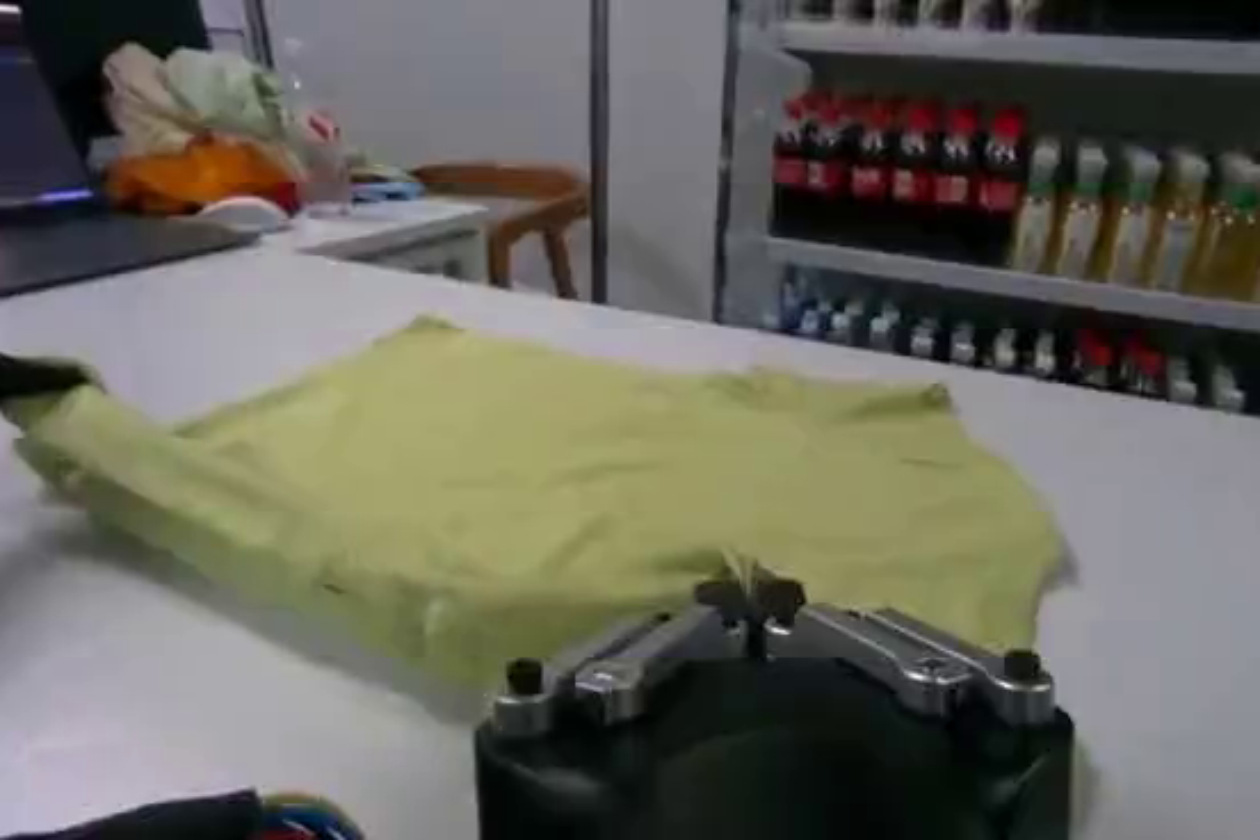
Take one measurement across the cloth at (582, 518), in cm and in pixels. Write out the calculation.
True size: about 51.4 cm
Endpoints: (19, 445), (1047, 579)
Apparent size = sqrt((1047 - 19)^2 + (579 - 445)^2) = 1037 px
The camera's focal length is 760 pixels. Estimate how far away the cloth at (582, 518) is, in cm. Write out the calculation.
Distance from the camera = focal length * true size / apparent size = 760 * 51.4 / 1037 = 37.7 cm
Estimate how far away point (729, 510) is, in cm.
41.6
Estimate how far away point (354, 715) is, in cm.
27.3
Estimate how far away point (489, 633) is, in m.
0.28
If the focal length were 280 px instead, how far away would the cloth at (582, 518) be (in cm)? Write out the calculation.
Distance from the camera = focal length * true size / apparent size = 280 * 51.4 / 1037 = 13.9 cm
